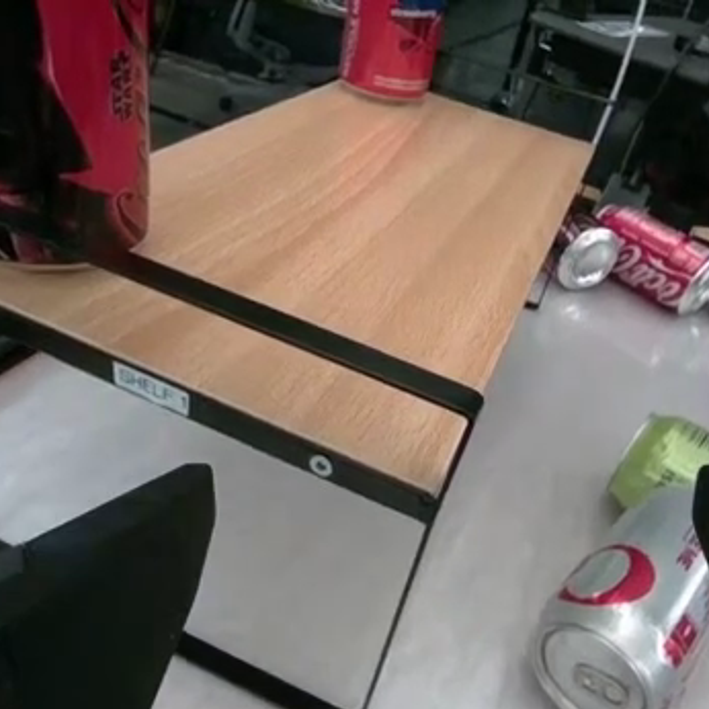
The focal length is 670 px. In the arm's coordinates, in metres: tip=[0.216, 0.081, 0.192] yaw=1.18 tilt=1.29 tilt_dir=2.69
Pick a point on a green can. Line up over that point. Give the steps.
Green can: pixel (677, 447)
Going straight down, the gripper lands: below the picture
Offset right in the picture ≈ 0.181 m
Offset up in the picture ≈ 0.198 m
Picture right, in the arm's axes = (cos(yaw), sin(yaw)) = (cos(1.18), sin(1.18)) = (0.381, 0.925)
Picture up, in the arm's axes = (-sin(yaw), cos(yaw)) = (-0.925, 0.381)
Move = offset right × picture right + offset up × picture up = 0.181 × (0.381, 0.925) + 0.198 × (-0.925, 0.381) = (-0.114, 0.243) m
Target = tip + move = (0.216, 0.081) + (-0.114, 0.243) = (0.102, 0.324) m
Distance to move = √((-0.114)² + 0.243²) = 0.268 m
Already lined up (within 0.02 m)? 0.268 ≥ 0.02, so no
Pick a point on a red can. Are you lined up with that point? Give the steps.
Red can: pixel (394, 39)
Going straight down, the gripper lands: below the picture
Offset right in the picture ≈ -0.008 m
Offset up in the picture ≈ 0.414 m
Picture right, in the arm's axes = (cos(yaw), sin(yaw)) = (cos(1.18), sin(1.18)) = (0.381, 0.925)
Picture up, in the arm's axes = (-sin(yaw), cos(yaw)) = (-0.925, 0.381)
Move = offset right × picture right + offset up × picture up = -0.008 × (0.381, 0.925) + 0.414 × (-0.925, 0.381) = (-0.386, 0.150) m
Target = tip + move = (0.216, 0.081) + (-0.386, 0.150) = (-0.170, 0.231) m
Distance to move = √((-0.386)² + 0.150²) = 0.414 m
Lined up (within 0.02 m)? 0.414 ≥ 0.02, so no
